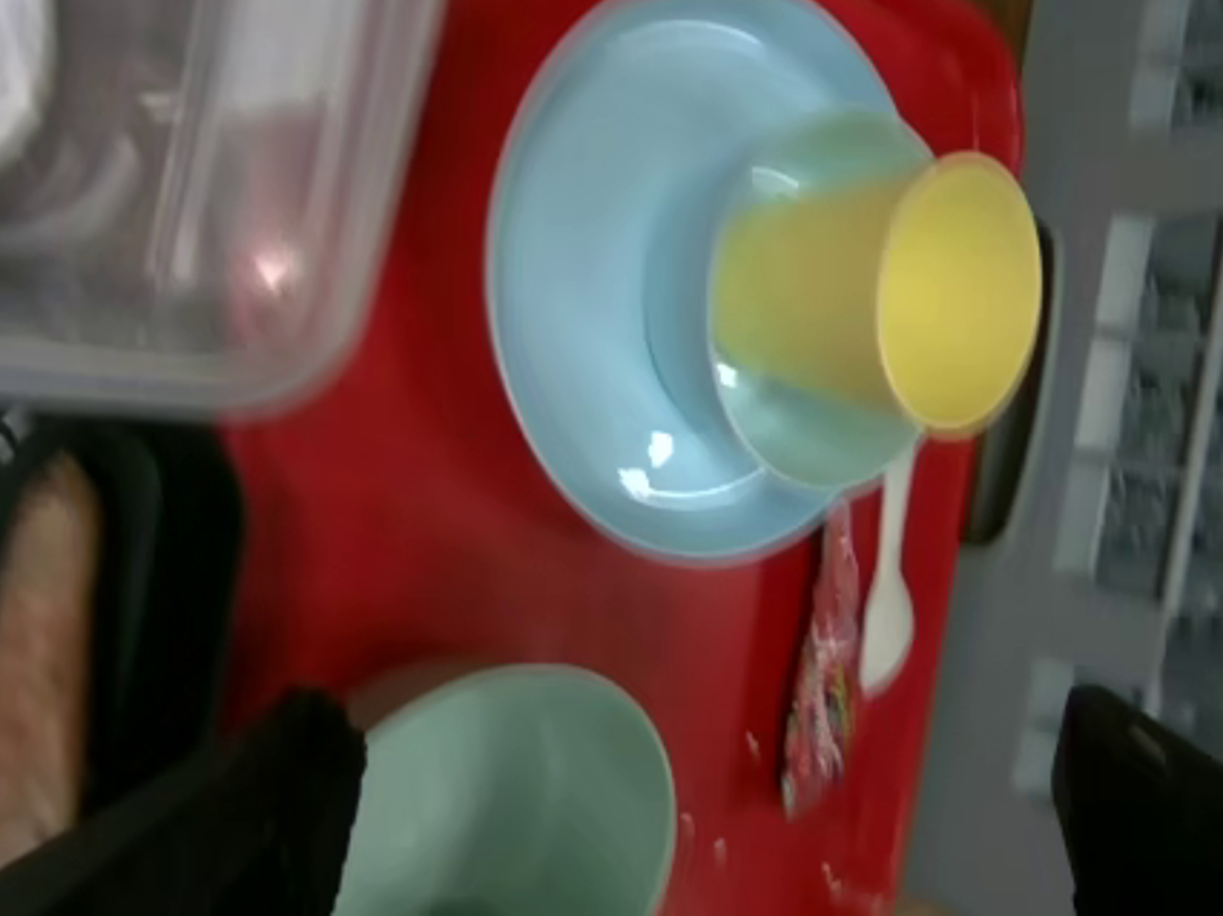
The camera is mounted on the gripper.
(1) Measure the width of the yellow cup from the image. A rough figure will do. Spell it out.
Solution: Six centimetres.
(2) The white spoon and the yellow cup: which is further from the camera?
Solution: The white spoon.
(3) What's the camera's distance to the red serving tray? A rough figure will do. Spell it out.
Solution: Twenty-six centimetres.
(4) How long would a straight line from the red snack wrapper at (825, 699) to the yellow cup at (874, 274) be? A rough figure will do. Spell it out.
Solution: Twenty-one centimetres.
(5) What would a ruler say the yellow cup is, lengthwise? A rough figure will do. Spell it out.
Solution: Nine centimetres.
